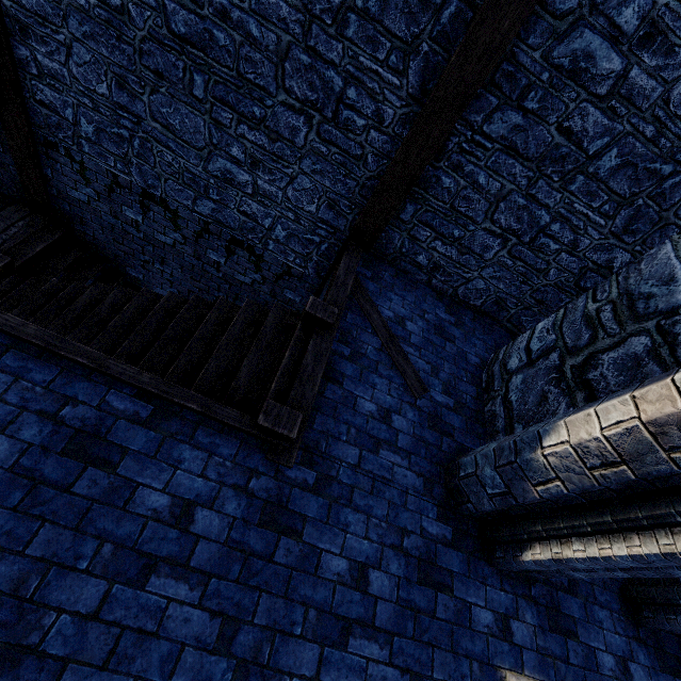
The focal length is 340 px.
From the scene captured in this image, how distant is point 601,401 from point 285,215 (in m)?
4.48

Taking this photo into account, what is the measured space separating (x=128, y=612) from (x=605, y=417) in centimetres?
339

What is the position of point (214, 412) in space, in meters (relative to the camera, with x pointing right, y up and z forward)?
(-1.07, -0.62, 2.91)

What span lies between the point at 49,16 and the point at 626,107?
6.38 m

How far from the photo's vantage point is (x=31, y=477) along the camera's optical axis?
2.26 m

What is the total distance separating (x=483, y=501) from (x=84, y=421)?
137 inches

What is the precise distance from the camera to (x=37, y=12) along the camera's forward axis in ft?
12.9

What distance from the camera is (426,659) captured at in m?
2.69

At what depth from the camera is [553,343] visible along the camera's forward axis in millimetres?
3916

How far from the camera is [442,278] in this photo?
5.35m

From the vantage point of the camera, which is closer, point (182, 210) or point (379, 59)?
point (379, 59)

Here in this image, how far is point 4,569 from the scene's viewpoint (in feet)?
6.57

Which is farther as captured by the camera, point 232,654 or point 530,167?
point 530,167

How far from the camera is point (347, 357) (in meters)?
3.98

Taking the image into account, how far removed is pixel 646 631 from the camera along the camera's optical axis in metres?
3.72

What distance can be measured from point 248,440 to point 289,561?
99 cm

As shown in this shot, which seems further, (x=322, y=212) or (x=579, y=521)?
(x=322, y=212)

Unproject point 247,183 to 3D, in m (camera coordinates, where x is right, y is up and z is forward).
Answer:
(-1.34, 2.26, 4.91)

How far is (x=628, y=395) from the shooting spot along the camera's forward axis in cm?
231

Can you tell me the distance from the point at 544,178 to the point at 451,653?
4.86m

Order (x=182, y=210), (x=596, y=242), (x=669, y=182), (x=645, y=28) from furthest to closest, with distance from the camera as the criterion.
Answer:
1. (x=182, y=210)
2. (x=596, y=242)
3. (x=669, y=182)
4. (x=645, y=28)

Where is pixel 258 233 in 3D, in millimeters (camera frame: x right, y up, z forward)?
(-1328, 1724, 5515)

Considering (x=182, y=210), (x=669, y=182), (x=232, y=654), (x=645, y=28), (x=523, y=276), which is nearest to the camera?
(x=232, y=654)
